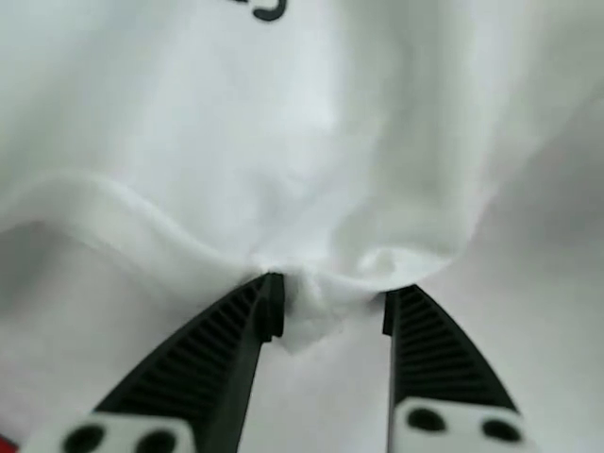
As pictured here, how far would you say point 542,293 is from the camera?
12.2 cm

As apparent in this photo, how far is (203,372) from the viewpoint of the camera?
0.349ft

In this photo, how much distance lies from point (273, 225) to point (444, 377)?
0.248 feet

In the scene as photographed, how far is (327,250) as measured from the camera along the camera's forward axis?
0.504 ft

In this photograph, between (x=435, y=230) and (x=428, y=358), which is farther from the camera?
(x=435, y=230)

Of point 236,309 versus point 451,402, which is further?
point 236,309

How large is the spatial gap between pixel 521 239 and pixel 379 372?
0.058m

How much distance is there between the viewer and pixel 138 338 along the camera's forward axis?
0.507 ft

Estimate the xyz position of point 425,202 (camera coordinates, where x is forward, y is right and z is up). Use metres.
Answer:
(0.151, 0.047, 0.007)

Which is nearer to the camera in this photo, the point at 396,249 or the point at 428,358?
the point at 428,358

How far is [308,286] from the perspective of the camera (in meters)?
0.150

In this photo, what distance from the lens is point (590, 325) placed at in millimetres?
121

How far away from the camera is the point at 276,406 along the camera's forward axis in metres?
0.140

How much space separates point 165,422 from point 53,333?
0.220ft

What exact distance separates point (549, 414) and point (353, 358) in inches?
2.70

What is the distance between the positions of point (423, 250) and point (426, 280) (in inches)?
0.43

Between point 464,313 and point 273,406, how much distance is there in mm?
67

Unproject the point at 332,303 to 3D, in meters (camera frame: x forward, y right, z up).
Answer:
(0.151, 0.014, -0.029)

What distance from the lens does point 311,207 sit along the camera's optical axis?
15.2 centimetres

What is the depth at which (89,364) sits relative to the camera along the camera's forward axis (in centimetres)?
13.3

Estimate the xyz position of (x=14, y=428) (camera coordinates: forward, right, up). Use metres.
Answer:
(0.135, -0.088, -0.066)
